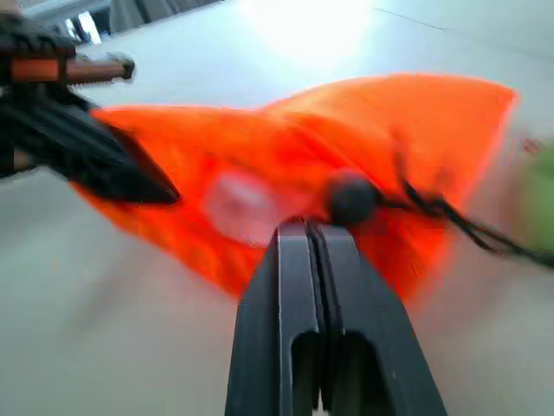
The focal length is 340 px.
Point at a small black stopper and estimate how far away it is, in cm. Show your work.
Location: (355, 197)
Opposite edges: (354, 173), (354, 224)
Size in pixels = 224 - 173 = 51 px
Real size ~ 1.4 cm
Distance from the camera = focal length * real size / size in pixels = 340 * 1.4 / 51 = 9.3 cm
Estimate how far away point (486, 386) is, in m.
0.103
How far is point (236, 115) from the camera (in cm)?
12.0
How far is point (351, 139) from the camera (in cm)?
11.2
